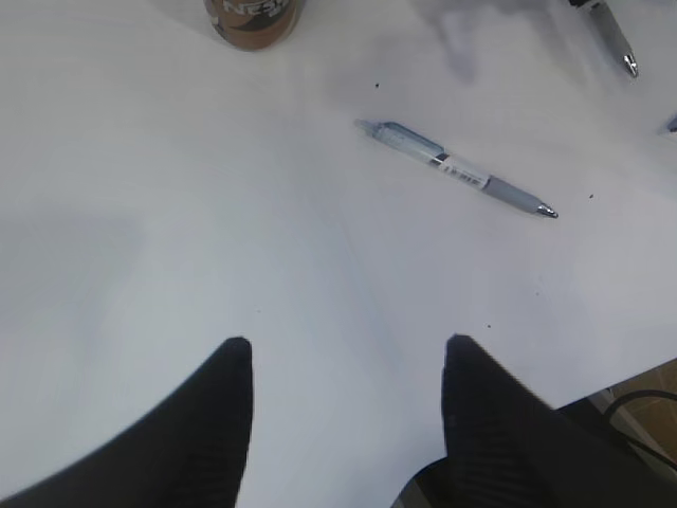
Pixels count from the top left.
how far apart the spot at 48,459 and the blue pen at 460,170
1: 105 mm 2: 325 mm 3: 59 mm 4: 184 mm
Answer: 2
Can you tell how far the spot at 472,380 is from the camera?
1: 97 mm 2: 203 mm
Answer: 1
dist the spot at 39,126 to the spot at 143,460?
1: 144 mm 2: 493 mm 3: 327 mm 4: 217 mm
Answer: 3
Say the depth of the spot at 622,140.
1: 181 mm 2: 372 mm
Answer: 2
Measure the straight-line distance from the spot at 472,380 to the spot at 185,439.
1: 81 mm 2: 51 mm
Answer: 2
Distance of the spot at 622,140 relative to the spot at 413,294?
1: 186 mm 2: 108 mm
Answer: 1
closest to cam between the spot at 185,439 and the blue pen at 460,170?
1: the spot at 185,439 2: the blue pen at 460,170
Answer: 1
Is the spot at 413,294 out past 800 mm from the camera?
1: Yes 2: No
Answer: 2
